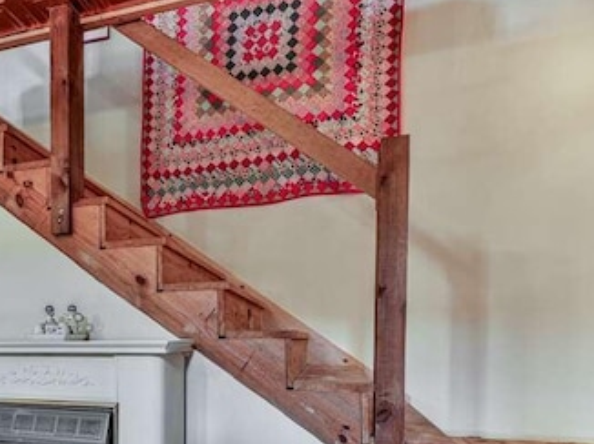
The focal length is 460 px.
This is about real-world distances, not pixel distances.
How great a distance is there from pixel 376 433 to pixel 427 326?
100 cm

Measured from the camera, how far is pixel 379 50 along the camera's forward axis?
2703 mm

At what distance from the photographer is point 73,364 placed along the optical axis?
172cm

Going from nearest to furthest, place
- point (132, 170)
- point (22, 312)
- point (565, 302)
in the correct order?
point (22, 312) < point (565, 302) < point (132, 170)

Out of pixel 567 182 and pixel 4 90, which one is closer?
pixel 567 182

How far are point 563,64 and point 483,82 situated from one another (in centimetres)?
36

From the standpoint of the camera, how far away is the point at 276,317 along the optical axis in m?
2.41

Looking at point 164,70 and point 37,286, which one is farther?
point 164,70

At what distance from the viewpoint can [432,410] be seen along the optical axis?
7.70 ft

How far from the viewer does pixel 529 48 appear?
103 inches

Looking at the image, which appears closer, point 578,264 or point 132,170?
point 578,264

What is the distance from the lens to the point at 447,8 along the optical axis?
2.71 m

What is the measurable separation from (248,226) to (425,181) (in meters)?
0.99

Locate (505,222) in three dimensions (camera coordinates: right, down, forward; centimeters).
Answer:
(103, 4, 247)

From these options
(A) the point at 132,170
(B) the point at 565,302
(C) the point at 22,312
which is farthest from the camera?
(A) the point at 132,170

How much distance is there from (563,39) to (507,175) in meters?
0.71

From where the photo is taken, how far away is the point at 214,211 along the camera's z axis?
8.88 feet

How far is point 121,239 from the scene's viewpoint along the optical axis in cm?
208

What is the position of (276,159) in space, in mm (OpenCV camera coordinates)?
(-142, -326, 2692)

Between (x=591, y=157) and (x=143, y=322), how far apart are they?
228cm

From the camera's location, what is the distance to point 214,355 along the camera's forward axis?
1.78m

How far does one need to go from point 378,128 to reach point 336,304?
0.97 metres

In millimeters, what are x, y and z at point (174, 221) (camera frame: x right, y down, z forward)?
(-763, 16, 2740)
